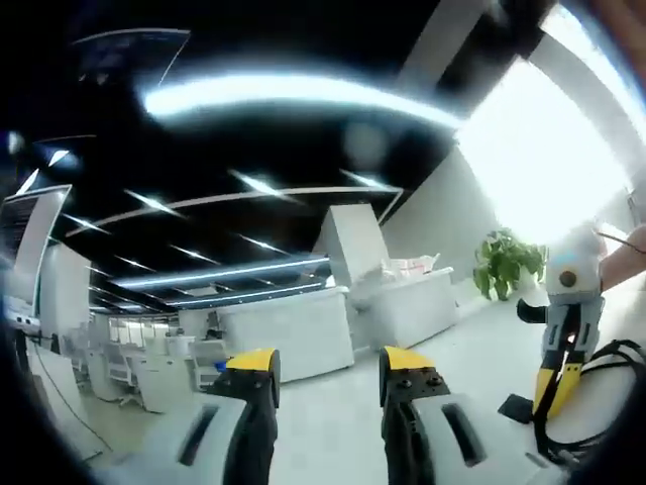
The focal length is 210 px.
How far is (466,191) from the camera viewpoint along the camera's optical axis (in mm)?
2398

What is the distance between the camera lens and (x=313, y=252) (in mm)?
4852

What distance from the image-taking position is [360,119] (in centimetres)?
215.4

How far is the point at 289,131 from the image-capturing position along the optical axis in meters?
2.155

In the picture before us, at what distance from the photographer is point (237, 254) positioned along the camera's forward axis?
4199 mm

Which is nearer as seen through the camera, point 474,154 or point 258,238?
point 474,154

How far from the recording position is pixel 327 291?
664 millimetres

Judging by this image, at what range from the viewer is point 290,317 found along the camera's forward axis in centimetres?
61.2

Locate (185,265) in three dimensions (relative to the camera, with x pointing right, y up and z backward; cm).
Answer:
(-325.5, -41.6, -395.0)

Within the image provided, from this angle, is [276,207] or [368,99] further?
[276,207]

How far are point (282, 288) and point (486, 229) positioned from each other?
4.988 metres

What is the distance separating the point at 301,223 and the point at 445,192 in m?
2.505

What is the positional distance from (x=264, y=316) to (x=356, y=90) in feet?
6.683

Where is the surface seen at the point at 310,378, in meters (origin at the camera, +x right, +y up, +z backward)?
(-0.066, -0.427, -0.595)

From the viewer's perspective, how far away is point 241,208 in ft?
10.201

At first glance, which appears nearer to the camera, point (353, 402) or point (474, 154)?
point (353, 402)

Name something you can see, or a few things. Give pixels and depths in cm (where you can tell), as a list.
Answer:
- white desk [485,355]: 30.8 cm
- potted plant [505,265]: 69.4 cm
- data cable [618,356]

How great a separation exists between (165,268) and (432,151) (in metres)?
5.773
